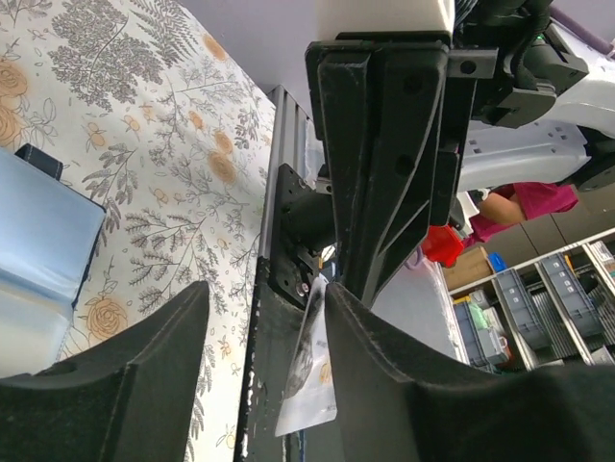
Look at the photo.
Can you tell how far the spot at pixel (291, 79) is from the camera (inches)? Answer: 26.7 inches
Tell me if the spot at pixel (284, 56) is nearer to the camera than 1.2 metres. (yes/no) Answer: Yes
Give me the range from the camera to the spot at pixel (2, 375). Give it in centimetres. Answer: 16.8 centimetres
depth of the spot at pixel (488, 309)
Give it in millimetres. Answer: 4119 millimetres
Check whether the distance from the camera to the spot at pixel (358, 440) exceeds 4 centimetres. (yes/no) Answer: Yes
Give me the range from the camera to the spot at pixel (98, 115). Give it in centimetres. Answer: 30.6 centimetres
